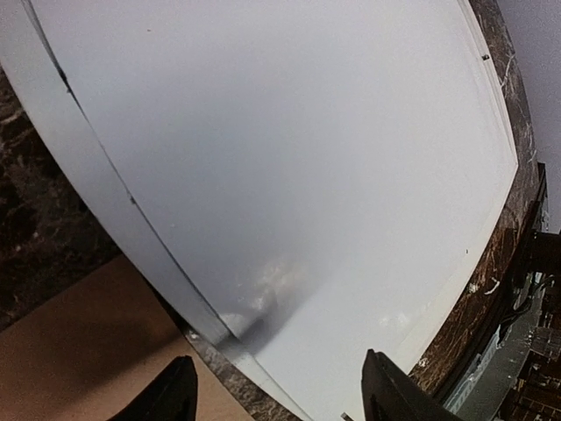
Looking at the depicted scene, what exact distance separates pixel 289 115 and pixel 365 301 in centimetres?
10.6

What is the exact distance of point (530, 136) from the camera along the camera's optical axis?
1.148ft

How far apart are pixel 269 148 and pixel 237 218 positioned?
3.2 centimetres

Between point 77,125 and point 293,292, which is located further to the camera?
point 293,292

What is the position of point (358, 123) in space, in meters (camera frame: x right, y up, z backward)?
(0.044, 0.046, -0.147)

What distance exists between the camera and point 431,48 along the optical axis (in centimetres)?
18.1

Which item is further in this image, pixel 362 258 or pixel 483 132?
pixel 483 132

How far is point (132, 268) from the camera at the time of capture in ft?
0.32

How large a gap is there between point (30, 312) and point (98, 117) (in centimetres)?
7.5

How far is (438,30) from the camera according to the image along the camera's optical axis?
0.19 m

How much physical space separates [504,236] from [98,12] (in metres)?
0.41

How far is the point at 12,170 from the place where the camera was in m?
0.07

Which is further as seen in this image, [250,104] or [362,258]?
[362,258]

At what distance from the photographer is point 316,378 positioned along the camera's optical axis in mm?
143

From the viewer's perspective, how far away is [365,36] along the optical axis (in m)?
0.15

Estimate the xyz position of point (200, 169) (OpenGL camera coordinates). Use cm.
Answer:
(-2.7, 1.5, -10.9)

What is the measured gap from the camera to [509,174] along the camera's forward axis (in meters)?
0.27

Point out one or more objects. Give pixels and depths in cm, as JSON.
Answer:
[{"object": "white sheet", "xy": [289, 175], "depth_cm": 12.8}]
